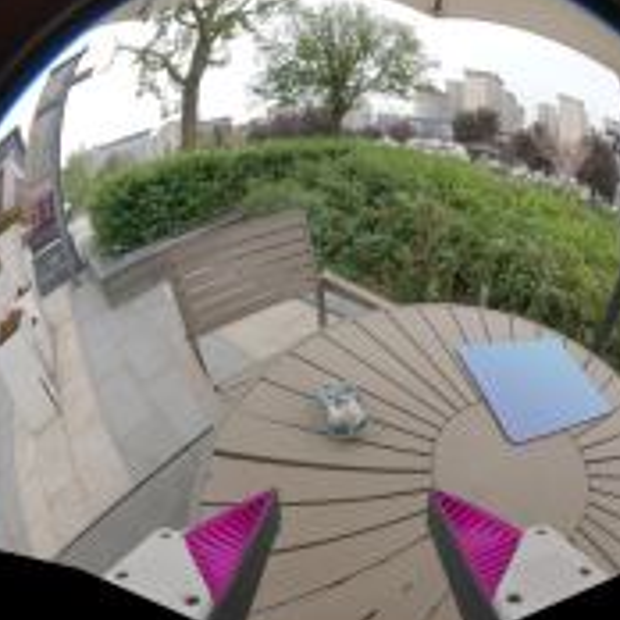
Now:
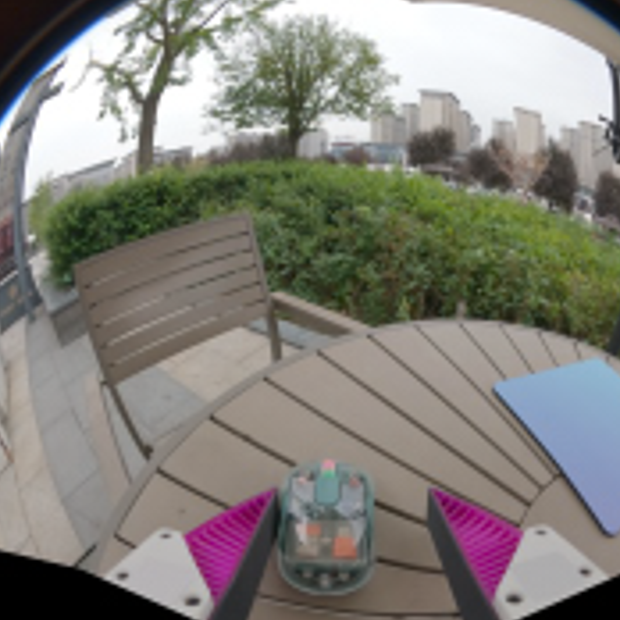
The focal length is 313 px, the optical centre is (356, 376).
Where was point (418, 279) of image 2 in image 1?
[447, 262]
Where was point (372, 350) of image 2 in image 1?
[387, 323]
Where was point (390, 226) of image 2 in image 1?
[425, 211]
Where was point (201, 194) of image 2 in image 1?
[248, 170]
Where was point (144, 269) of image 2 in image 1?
[221, 252]
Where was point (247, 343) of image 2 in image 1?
[294, 311]
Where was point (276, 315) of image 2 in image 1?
[323, 289]
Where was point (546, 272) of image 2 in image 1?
[561, 265]
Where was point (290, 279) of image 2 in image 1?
[333, 254]
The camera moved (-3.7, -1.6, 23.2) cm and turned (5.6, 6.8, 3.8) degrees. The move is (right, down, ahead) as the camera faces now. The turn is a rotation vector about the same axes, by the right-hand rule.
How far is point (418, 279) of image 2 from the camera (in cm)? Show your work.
Match in image 1: (447, 262)
Lens distortion: too large to triangulate
Estimated depth ≈ 163.8 cm
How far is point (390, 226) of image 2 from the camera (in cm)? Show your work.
Match in image 1: (425, 211)
Lens distortion: too large to triangulate
Estimated depth ≈ 168.1 cm
